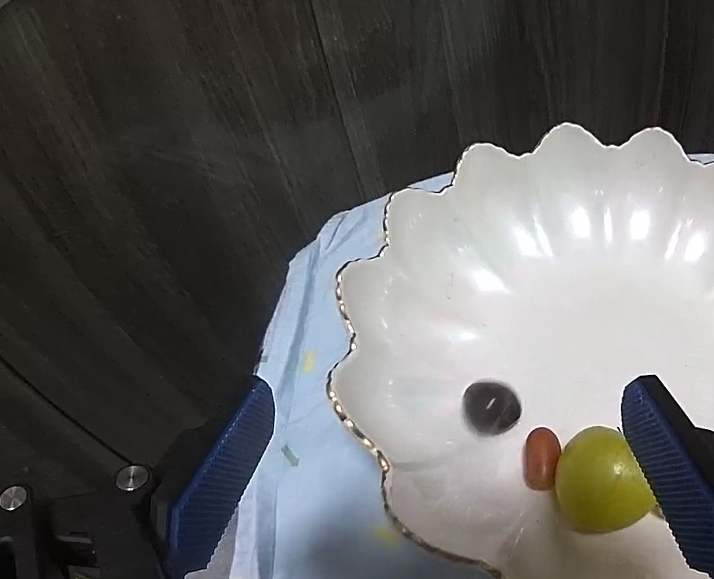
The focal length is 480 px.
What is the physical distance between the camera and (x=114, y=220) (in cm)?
34.6

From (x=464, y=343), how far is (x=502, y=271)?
5.3cm

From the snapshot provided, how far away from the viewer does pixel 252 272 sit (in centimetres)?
43.5

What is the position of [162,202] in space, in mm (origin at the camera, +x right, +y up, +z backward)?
(-157, 65, -355)

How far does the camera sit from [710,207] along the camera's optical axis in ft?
0.771

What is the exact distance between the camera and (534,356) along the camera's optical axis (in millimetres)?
251

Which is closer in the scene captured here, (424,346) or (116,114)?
(424,346)

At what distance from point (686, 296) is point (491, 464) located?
159mm

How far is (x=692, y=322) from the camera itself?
0.229 meters

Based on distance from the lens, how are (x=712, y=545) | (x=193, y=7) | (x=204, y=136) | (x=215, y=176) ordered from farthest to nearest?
(x=215, y=176)
(x=204, y=136)
(x=193, y=7)
(x=712, y=545)

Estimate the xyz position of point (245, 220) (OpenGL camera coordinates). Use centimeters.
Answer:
(-9.6, 5.7, -39.7)

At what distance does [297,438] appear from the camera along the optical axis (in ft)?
0.830

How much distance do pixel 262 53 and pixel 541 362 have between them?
0.921 ft

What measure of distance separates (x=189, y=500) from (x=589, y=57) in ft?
1.743

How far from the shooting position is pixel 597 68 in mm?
442

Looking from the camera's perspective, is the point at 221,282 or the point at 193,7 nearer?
the point at 193,7

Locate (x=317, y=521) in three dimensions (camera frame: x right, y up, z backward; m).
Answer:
(-0.024, -0.117, -0.222)

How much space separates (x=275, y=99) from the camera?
34.1cm

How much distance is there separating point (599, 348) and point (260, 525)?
209 mm

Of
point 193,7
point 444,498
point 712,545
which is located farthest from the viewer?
point 193,7

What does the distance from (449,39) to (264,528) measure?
15.11 inches

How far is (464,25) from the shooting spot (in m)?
0.356

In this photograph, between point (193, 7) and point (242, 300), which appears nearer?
point (193, 7)
